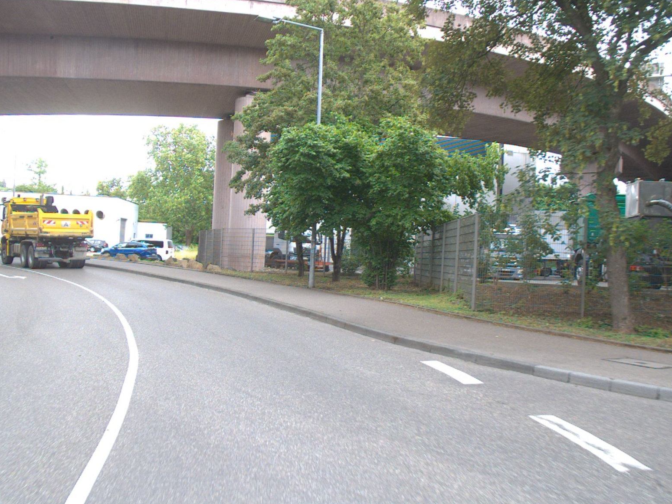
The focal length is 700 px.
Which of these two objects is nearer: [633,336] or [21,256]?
[633,336]

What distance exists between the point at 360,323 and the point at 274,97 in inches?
600

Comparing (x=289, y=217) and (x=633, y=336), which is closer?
(x=633, y=336)

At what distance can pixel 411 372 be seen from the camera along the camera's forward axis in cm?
869

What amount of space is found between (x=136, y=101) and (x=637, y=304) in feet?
97.9

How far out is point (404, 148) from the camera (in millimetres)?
19899

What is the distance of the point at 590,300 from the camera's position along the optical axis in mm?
17035

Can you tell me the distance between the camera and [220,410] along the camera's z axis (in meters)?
6.68

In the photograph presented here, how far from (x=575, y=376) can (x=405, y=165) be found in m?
13.2

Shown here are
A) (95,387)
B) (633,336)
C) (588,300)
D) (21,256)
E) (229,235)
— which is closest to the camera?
(95,387)

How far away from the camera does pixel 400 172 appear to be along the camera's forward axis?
20.6 meters

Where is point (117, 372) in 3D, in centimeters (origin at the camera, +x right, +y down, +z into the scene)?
(-264, 139, 839)

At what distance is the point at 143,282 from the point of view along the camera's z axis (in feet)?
88.0

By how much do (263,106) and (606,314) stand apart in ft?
48.1

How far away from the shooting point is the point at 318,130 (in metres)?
22.0

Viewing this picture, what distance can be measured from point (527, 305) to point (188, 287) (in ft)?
40.0

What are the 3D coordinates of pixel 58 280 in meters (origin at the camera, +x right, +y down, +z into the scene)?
(-10.57, 1.05, 26.43)

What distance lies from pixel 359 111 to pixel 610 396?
23.2m

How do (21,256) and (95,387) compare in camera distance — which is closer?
(95,387)

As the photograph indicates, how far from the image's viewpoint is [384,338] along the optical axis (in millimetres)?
11579

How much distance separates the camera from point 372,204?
2295 centimetres

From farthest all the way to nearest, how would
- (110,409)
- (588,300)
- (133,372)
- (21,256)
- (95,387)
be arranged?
(21,256) → (588,300) → (133,372) → (95,387) → (110,409)

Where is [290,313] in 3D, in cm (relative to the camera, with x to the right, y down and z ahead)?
(-103, 133, 1593)
